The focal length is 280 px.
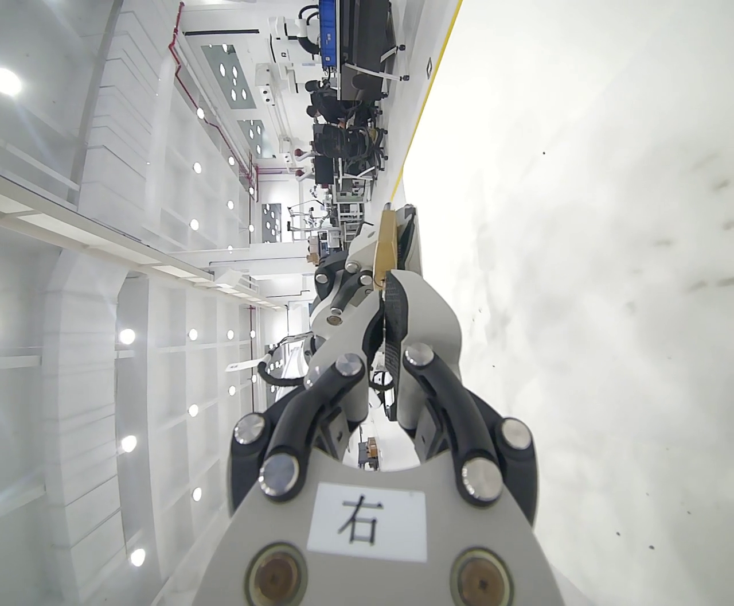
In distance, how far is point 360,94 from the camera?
145.88 inches

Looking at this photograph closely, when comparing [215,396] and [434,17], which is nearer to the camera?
[434,17]

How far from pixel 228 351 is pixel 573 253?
6.681 m

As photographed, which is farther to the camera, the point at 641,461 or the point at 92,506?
the point at 92,506

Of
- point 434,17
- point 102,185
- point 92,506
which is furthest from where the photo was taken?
point 102,185

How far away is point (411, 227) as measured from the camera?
6.39 inches

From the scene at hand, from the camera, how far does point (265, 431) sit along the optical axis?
0.070 m

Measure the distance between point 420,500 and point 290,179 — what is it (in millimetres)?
7541

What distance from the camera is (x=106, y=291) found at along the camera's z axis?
3255 millimetres

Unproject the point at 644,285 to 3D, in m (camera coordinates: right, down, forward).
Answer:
(0.152, -0.001, 0.143)

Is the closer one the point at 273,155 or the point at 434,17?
the point at 434,17

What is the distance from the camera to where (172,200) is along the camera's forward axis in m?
4.584

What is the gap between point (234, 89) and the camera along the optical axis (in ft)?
18.951

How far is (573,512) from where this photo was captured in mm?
208

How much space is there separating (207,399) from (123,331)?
6.779 ft

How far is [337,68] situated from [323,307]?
10.734ft

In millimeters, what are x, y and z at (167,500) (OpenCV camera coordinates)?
(-2911, 3060, 3603)

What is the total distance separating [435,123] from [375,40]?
2963mm

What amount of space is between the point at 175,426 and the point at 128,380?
115.7 cm

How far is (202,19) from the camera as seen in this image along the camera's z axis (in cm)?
453.4

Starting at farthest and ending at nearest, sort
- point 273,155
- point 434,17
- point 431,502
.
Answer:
point 273,155, point 434,17, point 431,502

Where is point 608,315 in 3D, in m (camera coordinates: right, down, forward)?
(0.152, 0.018, 0.167)

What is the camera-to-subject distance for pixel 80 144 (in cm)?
294.2
